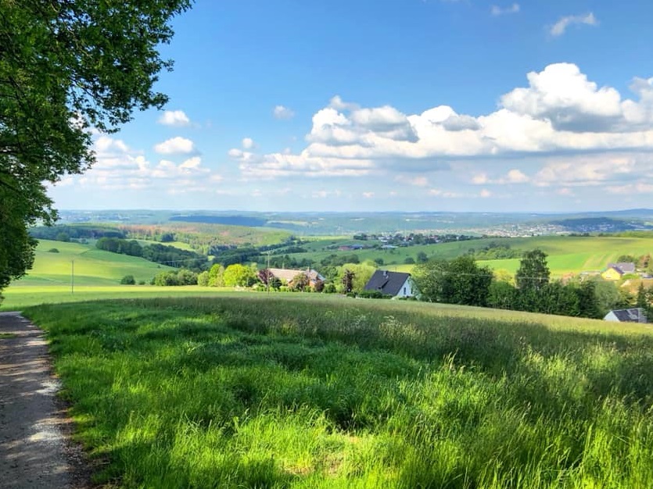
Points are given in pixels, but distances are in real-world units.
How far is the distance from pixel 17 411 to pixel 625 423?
8.36 metres

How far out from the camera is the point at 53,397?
7.22m

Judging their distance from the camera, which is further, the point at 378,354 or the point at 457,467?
the point at 378,354

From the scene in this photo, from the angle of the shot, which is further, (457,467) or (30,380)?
(30,380)

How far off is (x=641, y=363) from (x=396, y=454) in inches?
279

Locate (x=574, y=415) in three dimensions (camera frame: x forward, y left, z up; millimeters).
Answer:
(5326, -3034, -2094)

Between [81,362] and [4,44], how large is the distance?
21.2 ft

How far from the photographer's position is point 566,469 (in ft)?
13.0

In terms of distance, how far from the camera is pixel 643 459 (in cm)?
394

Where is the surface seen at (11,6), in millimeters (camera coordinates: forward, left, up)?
(7589, 5636, 4255)

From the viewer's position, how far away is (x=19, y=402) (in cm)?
703

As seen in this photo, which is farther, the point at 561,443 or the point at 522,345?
the point at 522,345

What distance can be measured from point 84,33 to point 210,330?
7.83 metres

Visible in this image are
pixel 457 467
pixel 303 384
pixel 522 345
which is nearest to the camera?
pixel 457 467

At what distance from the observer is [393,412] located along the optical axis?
5.54 m

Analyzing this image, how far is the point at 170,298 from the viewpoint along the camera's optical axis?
102 feet

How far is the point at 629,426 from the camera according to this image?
16.0 feet

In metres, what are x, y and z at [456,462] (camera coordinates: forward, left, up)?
(3.98, -1.19, -2.00)

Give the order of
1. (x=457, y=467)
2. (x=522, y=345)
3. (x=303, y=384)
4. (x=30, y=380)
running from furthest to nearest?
(x=522, y=345) > (x=30, y=380) > (x=303, y=384) > (x=457, y=467)

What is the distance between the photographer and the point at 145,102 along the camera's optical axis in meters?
12.2

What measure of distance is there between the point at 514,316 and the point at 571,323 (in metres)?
6.42

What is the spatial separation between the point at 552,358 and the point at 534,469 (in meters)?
5.41

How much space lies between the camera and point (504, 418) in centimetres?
499
